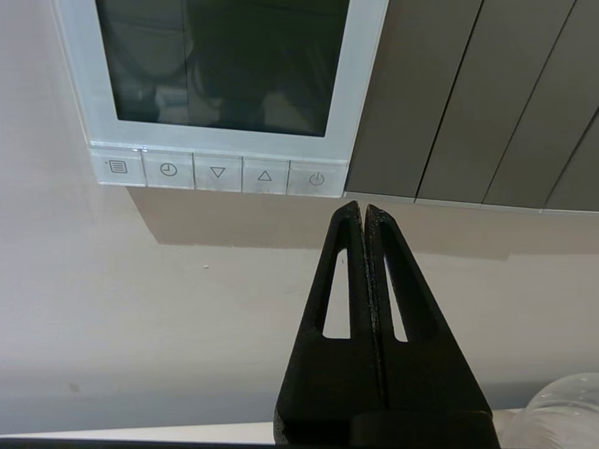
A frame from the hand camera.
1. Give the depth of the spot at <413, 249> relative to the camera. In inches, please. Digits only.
7.7
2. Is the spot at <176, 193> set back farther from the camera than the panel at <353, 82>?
yes
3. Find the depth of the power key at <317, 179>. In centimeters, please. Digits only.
14.7
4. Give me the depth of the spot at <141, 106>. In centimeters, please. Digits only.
12.7
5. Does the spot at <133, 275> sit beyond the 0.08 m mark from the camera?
yes
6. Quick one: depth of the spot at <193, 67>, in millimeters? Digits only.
121
